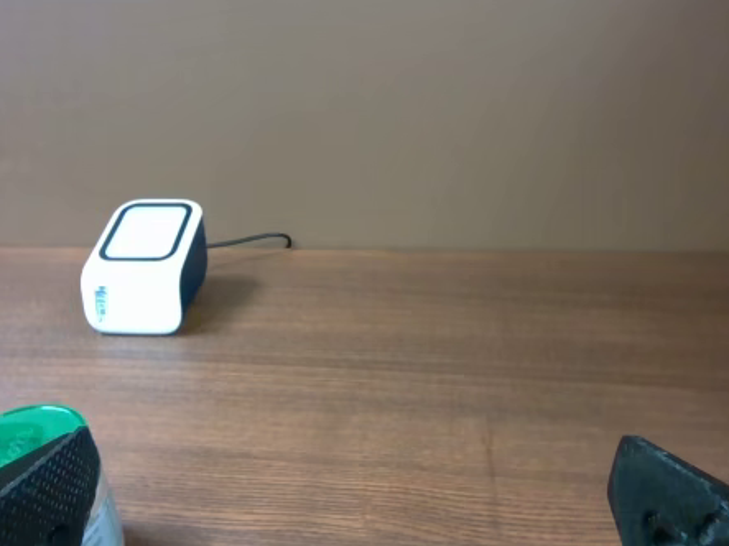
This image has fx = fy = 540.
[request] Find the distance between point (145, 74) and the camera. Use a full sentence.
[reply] From the viewpoint of this photo, point (145, 74) is 22.1 inches away.
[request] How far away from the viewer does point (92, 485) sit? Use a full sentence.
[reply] Measured from the camera, point (92, 485) is 3.7 inches away.
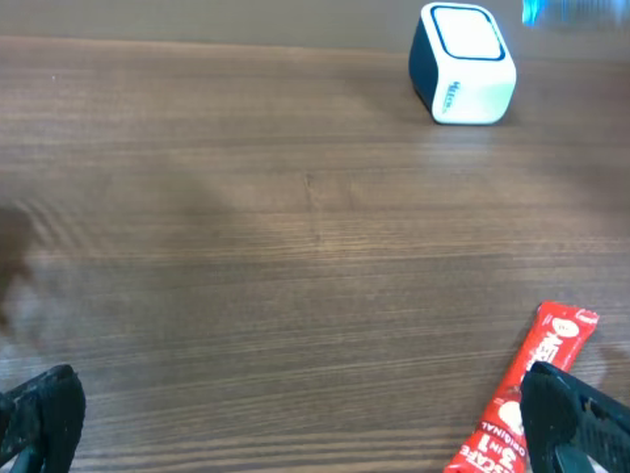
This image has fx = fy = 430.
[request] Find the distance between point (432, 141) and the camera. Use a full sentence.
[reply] From the viewpoint of this photo, point (432, 141) is 17.4 inches away.
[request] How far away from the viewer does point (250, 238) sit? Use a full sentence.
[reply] Measured from the camera, point (250, 238) is 12.3 inches away.
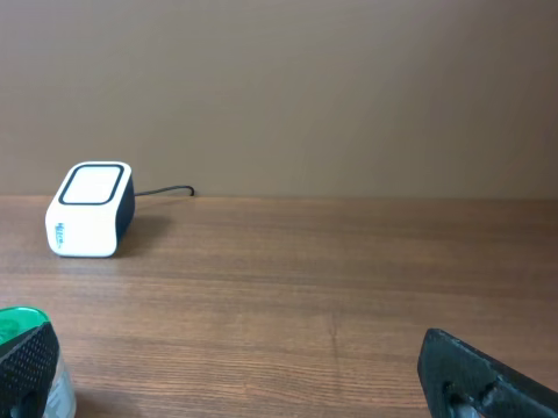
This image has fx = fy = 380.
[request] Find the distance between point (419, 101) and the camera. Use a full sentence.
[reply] From the viewpoint of this photo, point (419, 101) is 22.8 inches away.
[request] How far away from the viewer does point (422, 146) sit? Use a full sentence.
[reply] Measured from the camera, point (422, 146) is 24.1 inches away.
